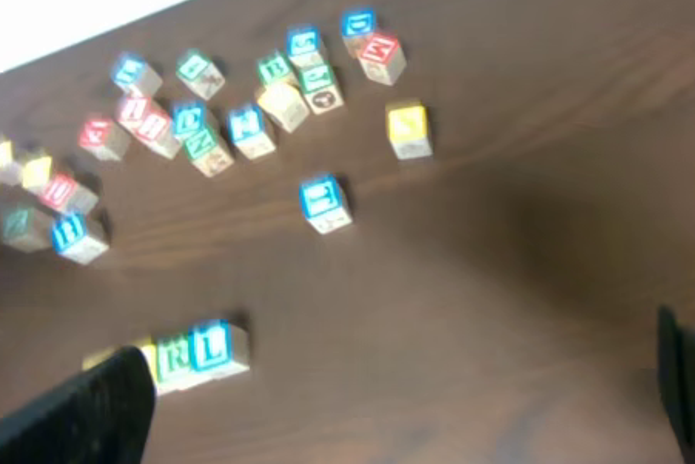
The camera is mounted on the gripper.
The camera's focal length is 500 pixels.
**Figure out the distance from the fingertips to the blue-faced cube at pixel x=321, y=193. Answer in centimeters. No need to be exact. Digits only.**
31

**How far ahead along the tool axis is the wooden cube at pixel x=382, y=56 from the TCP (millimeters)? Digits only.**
387

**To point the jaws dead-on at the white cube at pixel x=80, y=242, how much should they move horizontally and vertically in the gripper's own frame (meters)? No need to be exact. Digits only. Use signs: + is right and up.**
[-0.28, -0.15]

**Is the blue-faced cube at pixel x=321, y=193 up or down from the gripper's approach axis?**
down

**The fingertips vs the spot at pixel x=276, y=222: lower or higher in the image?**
lower

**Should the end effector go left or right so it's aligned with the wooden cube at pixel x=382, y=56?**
left

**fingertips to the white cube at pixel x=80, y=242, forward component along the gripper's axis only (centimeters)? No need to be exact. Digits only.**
31

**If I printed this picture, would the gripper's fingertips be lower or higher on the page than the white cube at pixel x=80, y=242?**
lower

